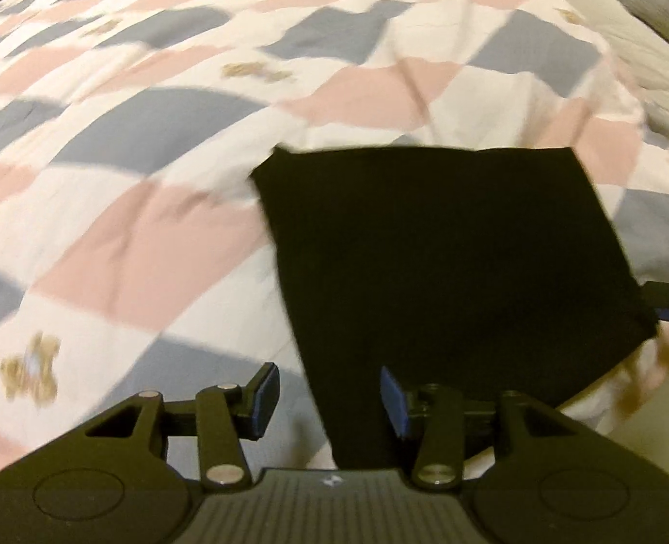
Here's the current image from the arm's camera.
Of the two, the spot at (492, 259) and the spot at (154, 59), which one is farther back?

The spot at (154, 59)

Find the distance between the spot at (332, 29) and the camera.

403 millimeters

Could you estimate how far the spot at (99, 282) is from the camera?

224 millimeters

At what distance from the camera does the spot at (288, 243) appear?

240 millimeters

